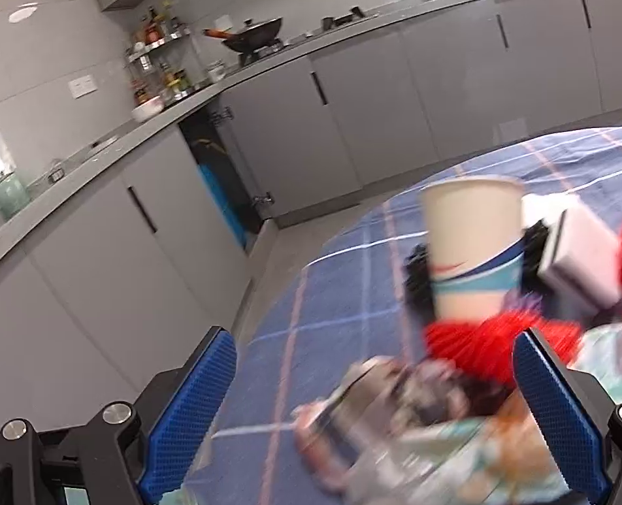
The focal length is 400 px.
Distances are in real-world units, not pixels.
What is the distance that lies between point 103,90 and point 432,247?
6.567 feet

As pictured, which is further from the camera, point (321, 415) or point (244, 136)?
point (244, 136)

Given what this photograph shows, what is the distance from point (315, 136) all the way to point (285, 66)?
34.2cm

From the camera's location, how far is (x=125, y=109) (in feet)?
6.078

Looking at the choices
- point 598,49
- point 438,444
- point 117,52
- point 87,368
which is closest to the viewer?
point 438,444

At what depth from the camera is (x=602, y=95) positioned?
140.4 centimetres

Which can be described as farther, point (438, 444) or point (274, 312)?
point (274, 312)

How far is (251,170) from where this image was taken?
184.9cm

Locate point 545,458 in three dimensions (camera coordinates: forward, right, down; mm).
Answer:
(124, 88, 84)

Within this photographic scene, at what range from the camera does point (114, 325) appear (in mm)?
864

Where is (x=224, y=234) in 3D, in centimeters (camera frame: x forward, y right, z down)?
(147.9, -32.3, -6.5)

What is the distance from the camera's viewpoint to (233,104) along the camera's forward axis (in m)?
1.682

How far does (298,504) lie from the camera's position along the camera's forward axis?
19.2 centimetres

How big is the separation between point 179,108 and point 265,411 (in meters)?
1.305

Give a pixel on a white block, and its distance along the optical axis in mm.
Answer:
(581, 255), 201 mm

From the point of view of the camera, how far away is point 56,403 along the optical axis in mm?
639

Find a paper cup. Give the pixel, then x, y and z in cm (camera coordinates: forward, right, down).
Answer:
(474, 242), at (22.2, 9.5, -0.5)

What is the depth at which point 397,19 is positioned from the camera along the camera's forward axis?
1.391 meters

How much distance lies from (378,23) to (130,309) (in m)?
1.356
